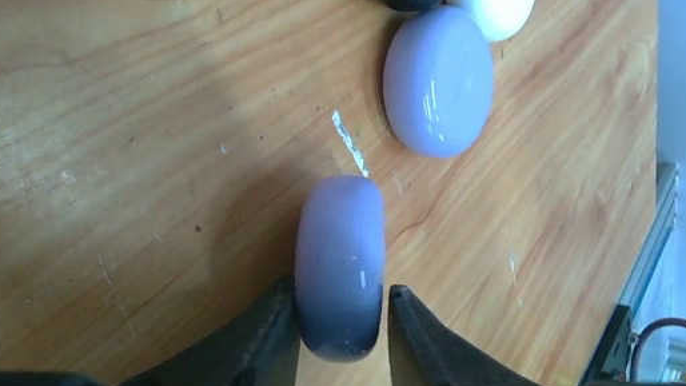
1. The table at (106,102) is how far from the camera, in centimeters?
10.5 cm
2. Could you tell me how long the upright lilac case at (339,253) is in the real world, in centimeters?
4.6 cm
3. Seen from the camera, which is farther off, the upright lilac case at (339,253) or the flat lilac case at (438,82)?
the flat lilac case
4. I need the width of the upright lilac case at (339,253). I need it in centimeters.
2.1 cm
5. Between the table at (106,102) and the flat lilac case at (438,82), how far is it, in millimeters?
97 mm
